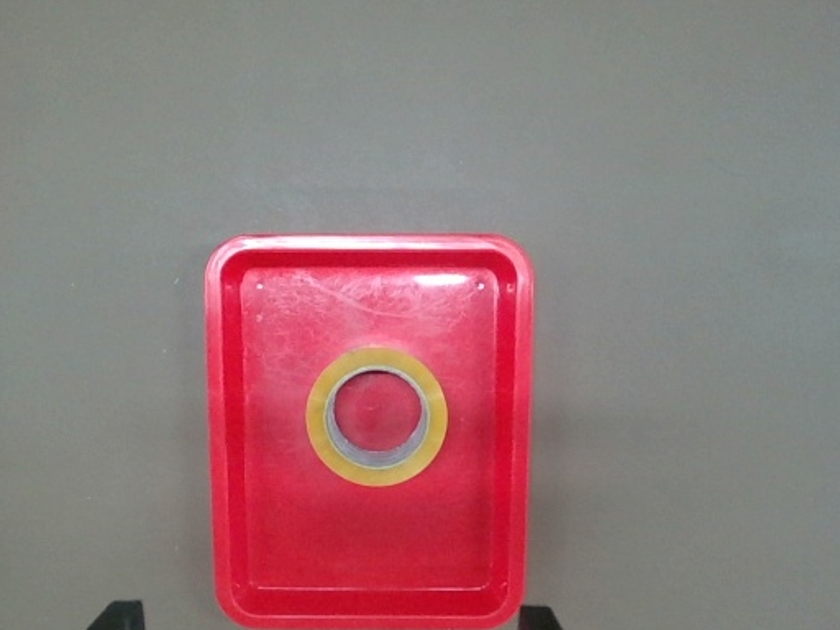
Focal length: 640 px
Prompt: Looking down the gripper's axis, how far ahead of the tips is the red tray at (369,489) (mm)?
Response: 391

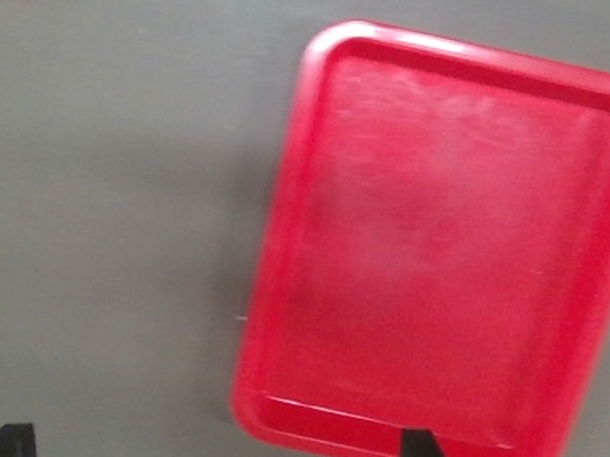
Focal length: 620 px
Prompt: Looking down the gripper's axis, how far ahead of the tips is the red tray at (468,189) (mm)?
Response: 314

